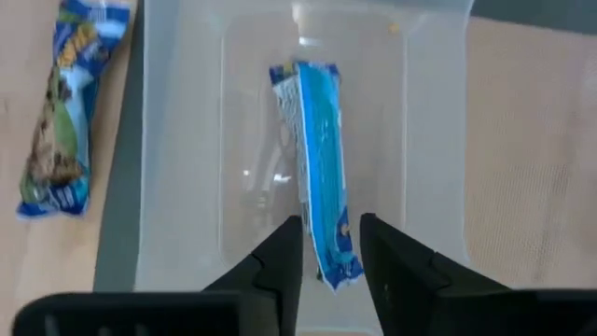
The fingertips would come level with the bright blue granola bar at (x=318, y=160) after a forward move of 34 mm.
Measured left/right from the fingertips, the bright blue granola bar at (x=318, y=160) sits 2 mm to the left.
